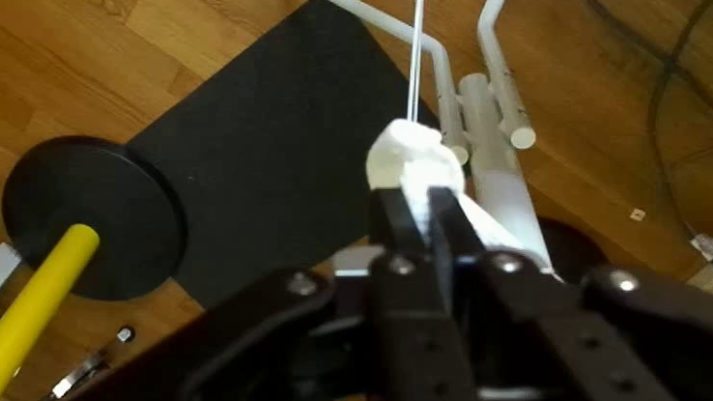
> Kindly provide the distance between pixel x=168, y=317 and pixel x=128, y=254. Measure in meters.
0.19
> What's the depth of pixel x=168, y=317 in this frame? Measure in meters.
1.46
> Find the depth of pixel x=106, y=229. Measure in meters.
1.31
